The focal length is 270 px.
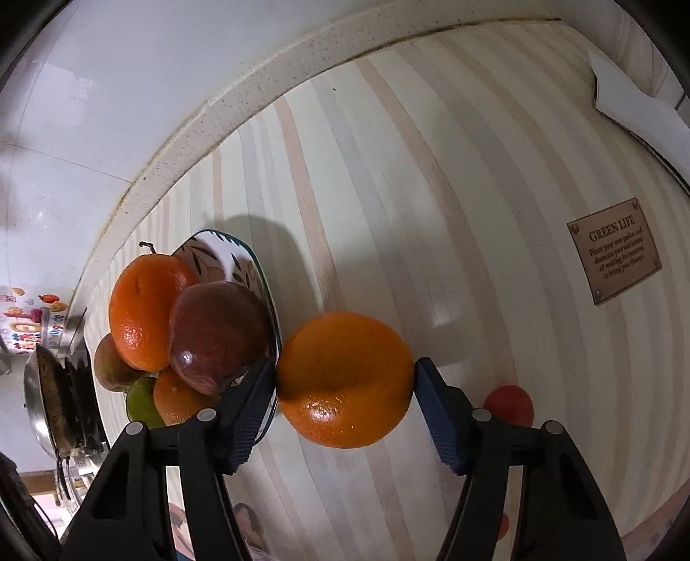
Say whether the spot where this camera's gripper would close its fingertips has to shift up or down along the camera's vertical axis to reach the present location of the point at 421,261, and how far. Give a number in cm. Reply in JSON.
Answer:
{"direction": "up", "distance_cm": 5.4}

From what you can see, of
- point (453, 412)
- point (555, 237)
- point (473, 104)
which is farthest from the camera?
point (473, 104)

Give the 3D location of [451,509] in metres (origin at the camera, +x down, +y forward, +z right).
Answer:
(0.135, 0.116, 0.068)

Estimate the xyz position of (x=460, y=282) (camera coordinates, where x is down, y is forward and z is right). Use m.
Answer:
(-0.006, 0.132, 0.062)

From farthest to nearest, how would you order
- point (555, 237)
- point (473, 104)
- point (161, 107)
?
point (161, 107)
point (473, 104)
point (555, 237)

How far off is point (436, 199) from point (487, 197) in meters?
0.03

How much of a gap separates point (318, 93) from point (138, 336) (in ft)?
0.76

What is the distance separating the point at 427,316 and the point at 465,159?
0.10 meters

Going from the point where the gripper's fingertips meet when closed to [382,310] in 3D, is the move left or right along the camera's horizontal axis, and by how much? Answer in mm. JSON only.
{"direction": "right", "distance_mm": 20}

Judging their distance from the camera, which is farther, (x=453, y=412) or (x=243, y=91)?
(x=243, y=91)

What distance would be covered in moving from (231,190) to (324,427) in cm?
20.4

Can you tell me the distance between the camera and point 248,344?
0.406 feet

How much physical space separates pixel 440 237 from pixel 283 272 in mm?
103

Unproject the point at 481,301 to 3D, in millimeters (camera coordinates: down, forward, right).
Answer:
(4, 127, 72)

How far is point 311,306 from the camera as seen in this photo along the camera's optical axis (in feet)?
0.55

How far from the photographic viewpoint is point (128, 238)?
306mm

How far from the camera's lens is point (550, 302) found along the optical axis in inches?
4.35

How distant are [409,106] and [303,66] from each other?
0.11 metres

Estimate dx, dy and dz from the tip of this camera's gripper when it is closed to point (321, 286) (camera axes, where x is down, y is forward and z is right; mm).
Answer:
(-41, 35, -14)

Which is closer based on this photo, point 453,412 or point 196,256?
point 453,412

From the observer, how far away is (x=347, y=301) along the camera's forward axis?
0.515 ft

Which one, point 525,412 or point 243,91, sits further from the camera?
point 243,91

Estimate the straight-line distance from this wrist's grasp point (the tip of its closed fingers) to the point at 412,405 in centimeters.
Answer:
4.6

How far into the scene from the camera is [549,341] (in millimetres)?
109

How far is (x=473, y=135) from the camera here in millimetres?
133

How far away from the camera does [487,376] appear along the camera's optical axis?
0.12m

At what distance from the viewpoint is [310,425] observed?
105 millimetres
